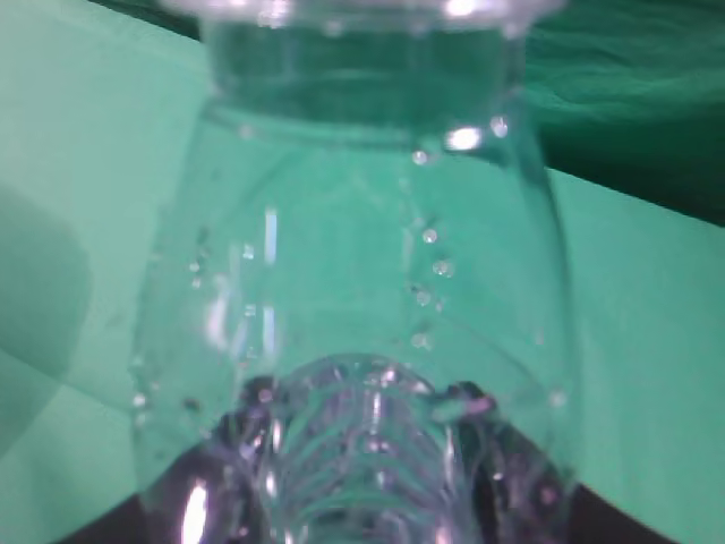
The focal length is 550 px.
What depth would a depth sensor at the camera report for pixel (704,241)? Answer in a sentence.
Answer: I'd estimate 43.9 centimeters.
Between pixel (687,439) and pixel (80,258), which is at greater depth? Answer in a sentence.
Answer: That's pixel (80,258).
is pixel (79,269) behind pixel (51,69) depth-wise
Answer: no
